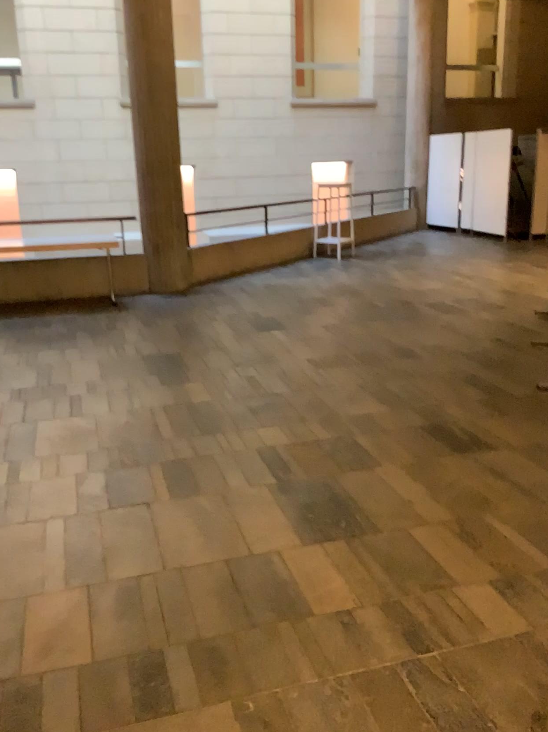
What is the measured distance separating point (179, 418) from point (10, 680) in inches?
87.1

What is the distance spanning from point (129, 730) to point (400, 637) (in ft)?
2.93

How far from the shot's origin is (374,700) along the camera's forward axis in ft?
6.81

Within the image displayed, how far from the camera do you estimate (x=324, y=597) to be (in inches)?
101

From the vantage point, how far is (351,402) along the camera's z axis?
450cm

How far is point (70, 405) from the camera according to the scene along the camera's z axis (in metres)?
4.57

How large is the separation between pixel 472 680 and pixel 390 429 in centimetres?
202

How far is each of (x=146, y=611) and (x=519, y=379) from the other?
3.24 m

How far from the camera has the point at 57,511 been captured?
3242 millimetres

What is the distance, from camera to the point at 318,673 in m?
2.19

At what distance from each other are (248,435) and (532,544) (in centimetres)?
170

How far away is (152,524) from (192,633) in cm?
79

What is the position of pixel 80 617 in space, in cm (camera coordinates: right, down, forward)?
(-68, 88, 249)

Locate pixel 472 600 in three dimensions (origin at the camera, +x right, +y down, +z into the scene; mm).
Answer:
(702, 827, 2510)

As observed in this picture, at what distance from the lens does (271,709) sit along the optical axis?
2050 millimetres

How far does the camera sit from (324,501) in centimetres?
327

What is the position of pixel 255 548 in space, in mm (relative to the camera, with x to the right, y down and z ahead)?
(-77, 745, 2916)

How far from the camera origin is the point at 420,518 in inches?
122
